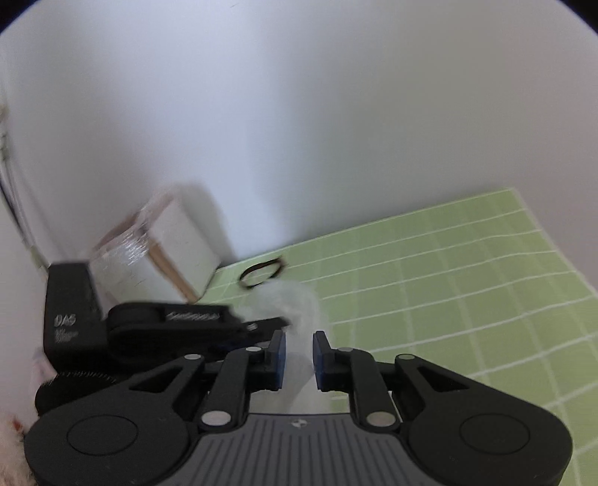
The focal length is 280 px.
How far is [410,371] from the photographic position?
7.6 centimetres

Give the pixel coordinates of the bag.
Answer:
[295,303]

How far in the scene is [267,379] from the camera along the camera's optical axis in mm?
88

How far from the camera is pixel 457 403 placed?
5.5cm

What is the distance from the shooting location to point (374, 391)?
67 mm

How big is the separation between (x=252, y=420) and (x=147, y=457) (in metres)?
0.025

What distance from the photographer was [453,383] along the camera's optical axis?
6.7 centimetres

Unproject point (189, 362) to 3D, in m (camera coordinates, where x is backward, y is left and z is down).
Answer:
(-0.081, 0.035, 0.029)

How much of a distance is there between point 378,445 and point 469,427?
0.022 m

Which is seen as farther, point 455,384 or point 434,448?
point 455,384

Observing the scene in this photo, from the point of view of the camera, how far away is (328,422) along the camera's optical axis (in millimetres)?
55

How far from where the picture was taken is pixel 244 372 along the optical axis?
7.8 centimetres

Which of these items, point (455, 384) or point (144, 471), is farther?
point (455, 384)

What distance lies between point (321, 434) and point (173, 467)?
3.1 centimetres

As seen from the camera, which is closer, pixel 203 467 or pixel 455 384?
pixel 203 467

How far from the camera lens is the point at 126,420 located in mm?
48

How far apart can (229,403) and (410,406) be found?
4.9cm

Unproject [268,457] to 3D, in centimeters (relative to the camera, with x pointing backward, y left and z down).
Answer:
(-4.4, 0.6, 3.6)
